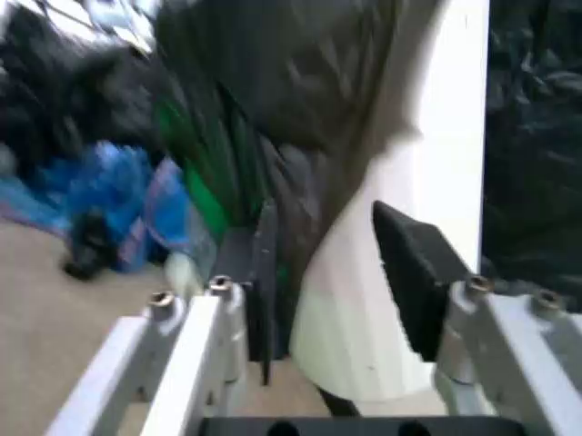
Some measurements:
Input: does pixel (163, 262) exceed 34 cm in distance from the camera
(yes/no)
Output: Yes
